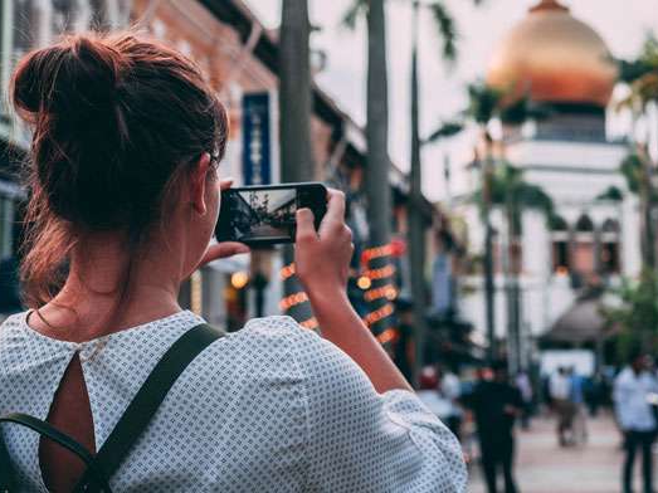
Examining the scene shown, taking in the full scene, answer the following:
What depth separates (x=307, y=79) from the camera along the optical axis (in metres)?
10.5

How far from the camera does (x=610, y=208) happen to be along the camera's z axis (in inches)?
2826

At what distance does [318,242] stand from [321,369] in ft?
1.16

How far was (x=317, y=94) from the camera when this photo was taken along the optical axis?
94.7ft

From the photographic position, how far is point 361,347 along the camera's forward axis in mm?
1990

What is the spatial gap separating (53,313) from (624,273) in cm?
7204

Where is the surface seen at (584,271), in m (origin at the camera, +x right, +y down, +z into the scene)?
(15.53, 1.49, 72.42)

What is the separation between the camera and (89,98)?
184 centimetres

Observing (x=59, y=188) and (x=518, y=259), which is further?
(x=518, y=259)

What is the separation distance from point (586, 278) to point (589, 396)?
74.3ft

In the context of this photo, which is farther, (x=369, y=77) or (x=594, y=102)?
(x=594, y=102)

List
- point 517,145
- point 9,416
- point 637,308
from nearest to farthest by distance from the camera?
point 9,416
point 637,308
point 517,145

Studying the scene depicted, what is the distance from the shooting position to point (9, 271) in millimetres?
12293

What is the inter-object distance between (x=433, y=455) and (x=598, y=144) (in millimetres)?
69494

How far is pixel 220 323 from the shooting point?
86.2 ft

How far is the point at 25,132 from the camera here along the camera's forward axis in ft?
8.48

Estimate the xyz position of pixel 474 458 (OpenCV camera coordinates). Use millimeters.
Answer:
(3018, 4387, 24736)

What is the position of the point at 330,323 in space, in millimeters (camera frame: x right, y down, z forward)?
(2, 129, 2010)

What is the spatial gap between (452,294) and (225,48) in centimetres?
3100

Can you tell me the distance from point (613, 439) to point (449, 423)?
1169 centimetres

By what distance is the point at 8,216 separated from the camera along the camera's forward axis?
51.2 ft

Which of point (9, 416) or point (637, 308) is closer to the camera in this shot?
point (9, 416)

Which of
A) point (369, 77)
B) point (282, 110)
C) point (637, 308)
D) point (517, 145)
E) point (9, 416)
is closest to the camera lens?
point (9, 416)
